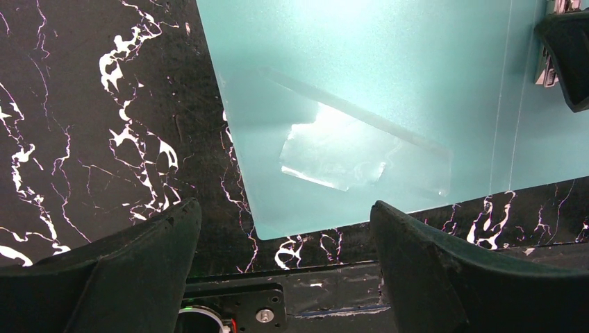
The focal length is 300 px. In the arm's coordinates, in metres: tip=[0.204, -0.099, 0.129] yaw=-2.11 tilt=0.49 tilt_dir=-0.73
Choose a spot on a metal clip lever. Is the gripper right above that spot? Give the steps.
Metal clip lever: pixel (549, 79)
Where the gripper would land: (272, 138)
Error right in the picture ≈ 0.231 m
Error up in the picture ≈ 0.048 m
Picture right, in the arm's axes = (cos(yaw), sin(yaw)) = (cos(-2.11), sin(-2.11)) = (-0.513, -0.858)
Picture up, in the arm's axes = (-sin(yaw), cos(yaw)) = (0.858, -0.513)
Move = error right × picture right + error up × picture up = 0.231 × (-0.513, -0.858) + 0.048 × (0.858, -0.513) = (-0.077, -0.223) m
Target = tip + move = (0.204, -0.099) + (-0.077, -0.223) = (0.127, -0.322) m
Length of the move = √((-0.077)² + (-0.223)²) = 0.236 m
Lined up (within 0.02 m)? 0.236 ≥ 0.02, so no
